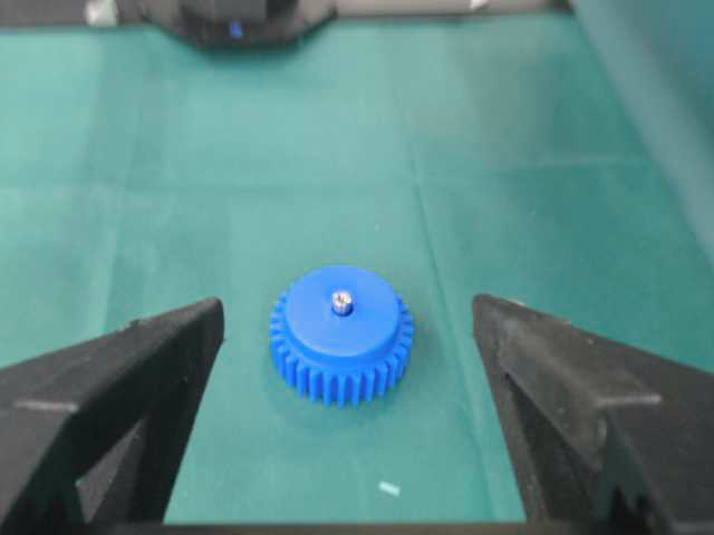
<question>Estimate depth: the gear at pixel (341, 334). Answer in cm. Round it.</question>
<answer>That's 43 cm.</answer>
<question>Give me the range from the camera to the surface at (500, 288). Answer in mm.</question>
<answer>It's about 507 mm away.</answer>
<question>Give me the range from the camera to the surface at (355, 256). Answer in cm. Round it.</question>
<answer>That's 52 cm.</answer>
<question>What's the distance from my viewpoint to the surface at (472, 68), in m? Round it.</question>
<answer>The surface at (472, 68) sits about 0.67 m away.</answer>
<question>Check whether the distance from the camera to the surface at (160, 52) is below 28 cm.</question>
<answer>no</answer>
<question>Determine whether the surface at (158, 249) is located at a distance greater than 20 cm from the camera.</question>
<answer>yes</answer>
